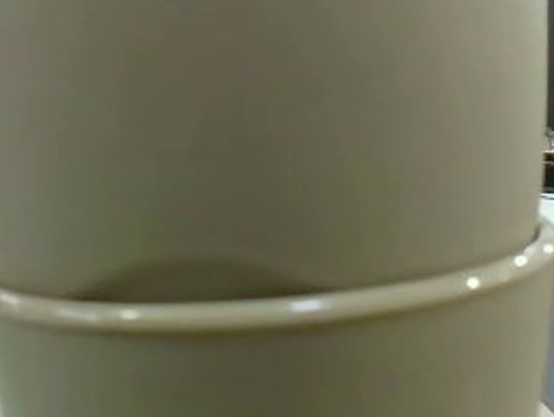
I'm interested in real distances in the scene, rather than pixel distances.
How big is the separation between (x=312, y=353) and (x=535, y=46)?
0.037m

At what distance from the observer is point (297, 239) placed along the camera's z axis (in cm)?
6.3

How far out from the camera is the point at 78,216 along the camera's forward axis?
0.065 meters

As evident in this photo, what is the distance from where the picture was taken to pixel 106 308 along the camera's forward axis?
2.58 inches

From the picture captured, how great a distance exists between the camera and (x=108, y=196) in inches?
2.51

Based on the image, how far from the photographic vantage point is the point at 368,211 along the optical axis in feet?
0.209

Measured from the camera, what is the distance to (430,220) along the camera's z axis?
2.59 inches

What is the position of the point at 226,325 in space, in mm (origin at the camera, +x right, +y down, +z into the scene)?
(-4, 10, 63)

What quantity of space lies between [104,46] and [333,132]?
2.0 centimetres

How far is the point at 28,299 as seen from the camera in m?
0.070

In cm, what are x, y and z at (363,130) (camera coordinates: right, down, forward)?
(0.7, -0.6, 6.2)

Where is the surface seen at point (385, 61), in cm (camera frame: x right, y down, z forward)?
(0.9, -1.2, 6.2)

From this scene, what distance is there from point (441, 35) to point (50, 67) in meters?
0.033

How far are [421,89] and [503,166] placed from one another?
13 millimetres

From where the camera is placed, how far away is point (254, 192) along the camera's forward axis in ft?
0.204

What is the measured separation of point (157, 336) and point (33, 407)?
1.9cm

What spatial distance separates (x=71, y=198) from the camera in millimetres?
65
